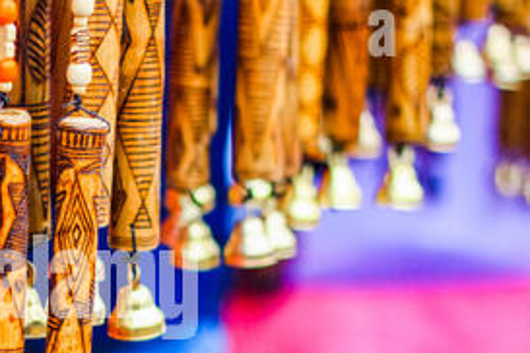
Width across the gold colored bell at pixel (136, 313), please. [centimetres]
2.0
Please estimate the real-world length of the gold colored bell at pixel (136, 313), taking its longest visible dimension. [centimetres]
3.0
